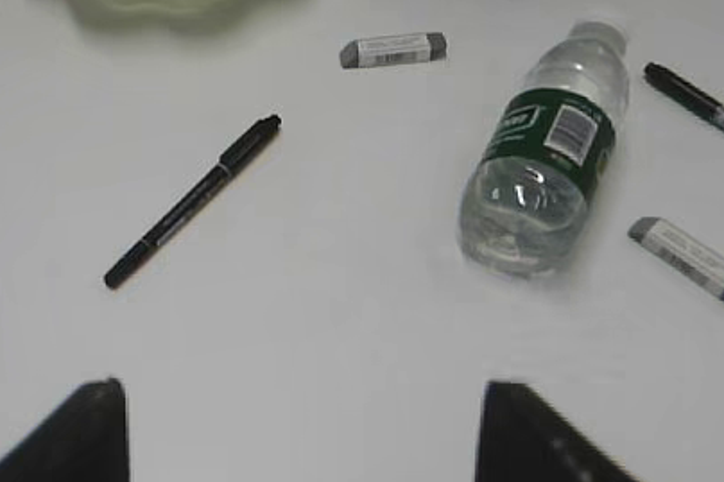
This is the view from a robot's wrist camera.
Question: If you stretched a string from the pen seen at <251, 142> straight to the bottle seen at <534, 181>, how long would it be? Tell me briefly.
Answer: Looks like 16.0 cm.

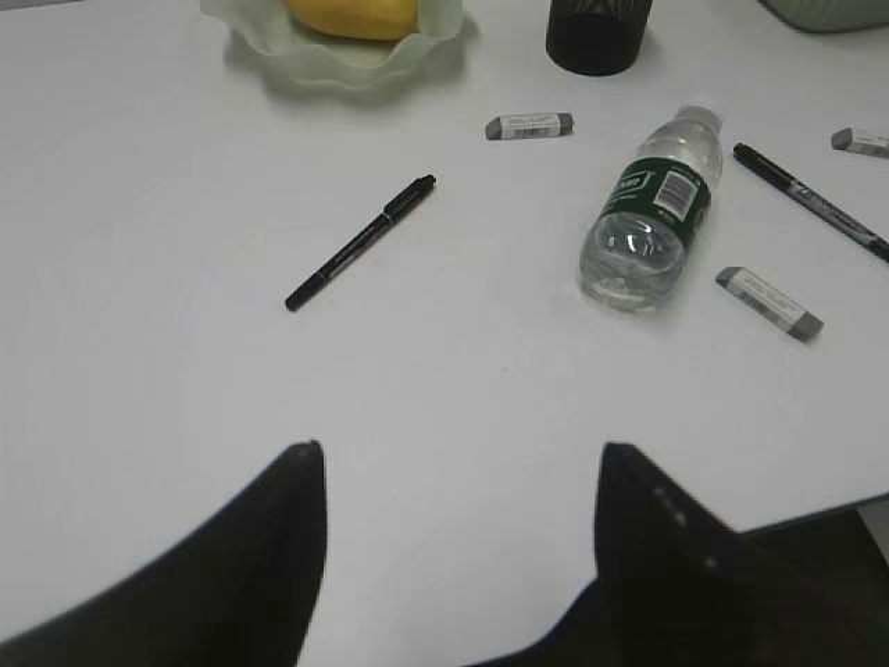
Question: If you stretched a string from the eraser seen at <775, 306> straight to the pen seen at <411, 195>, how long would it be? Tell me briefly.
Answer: Looks like 24.2 cm.

